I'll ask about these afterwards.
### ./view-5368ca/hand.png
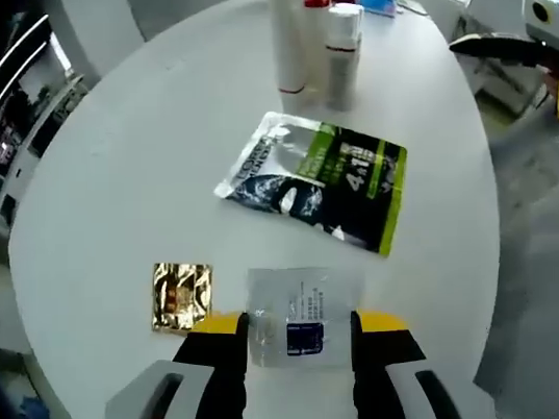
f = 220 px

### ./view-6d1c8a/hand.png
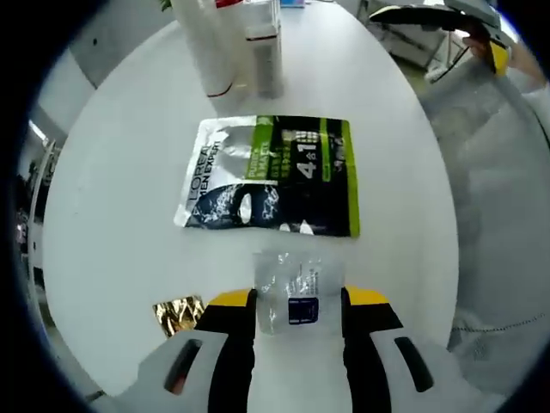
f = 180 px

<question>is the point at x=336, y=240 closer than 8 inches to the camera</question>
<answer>Yes.</answer>
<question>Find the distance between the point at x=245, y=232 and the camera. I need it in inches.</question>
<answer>Approx. 5.5 inches.</answer>
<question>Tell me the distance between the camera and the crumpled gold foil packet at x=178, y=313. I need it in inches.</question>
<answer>Approx. 4.7 inches.</answer>
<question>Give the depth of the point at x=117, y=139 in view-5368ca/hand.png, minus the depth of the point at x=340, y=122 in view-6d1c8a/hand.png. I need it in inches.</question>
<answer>4.5 inches.</answer>
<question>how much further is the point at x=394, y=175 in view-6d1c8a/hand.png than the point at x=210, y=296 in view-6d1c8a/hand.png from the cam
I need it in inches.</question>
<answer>Approx. 1.1 inches.</answer>
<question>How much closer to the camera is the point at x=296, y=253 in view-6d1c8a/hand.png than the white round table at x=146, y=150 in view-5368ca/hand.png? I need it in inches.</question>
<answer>4.5 inches.</answer>
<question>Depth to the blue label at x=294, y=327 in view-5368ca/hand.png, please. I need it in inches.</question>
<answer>Approx. 4.5 inches.</answer>
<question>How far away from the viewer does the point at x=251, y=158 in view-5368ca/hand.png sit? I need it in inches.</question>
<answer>Approx. 8.3 inches.</answer>
